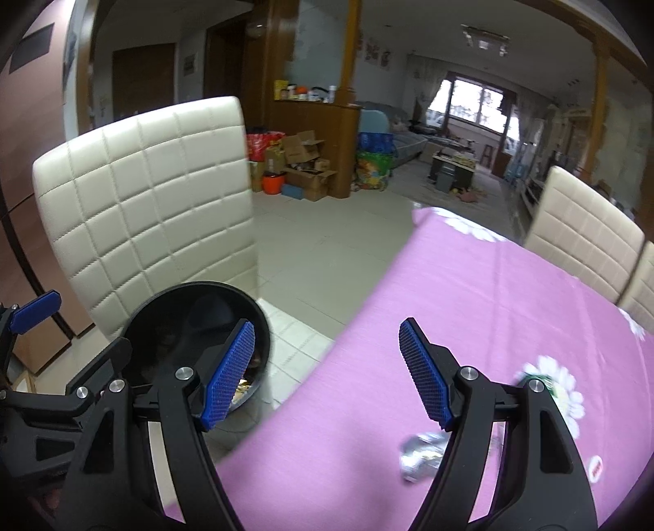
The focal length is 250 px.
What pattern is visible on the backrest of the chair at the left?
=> A stitched grid of padded squares.
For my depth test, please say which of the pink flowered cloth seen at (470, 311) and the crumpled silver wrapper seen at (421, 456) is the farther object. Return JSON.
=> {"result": "pink flowered cloth"}
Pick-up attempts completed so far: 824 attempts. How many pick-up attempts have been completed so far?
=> A total of 824 pick-up attempts have been completed so far.
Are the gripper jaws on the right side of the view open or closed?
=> The gripper jaws on the right are open.
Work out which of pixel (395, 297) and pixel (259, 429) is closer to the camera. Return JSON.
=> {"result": "pixel (259, 429)"}
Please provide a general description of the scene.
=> The scene shows the interior of a home, with a cloth-covered table and pale padded chairs in the foreground. A black bin stands near the chair on the left, and two dark grippers with blue pads extend into view. Cardboard boxes, wooden pillars and a bright window appear in the background.
